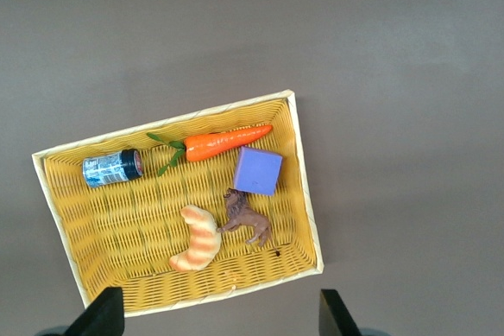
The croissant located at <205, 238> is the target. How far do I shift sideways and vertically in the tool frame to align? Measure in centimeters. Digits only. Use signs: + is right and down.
(-5.3, 8.9)

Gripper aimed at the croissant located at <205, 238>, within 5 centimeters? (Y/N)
N

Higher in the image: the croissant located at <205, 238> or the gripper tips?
the croissant located at <205, 238>

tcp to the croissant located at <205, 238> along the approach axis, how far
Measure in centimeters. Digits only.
37.5

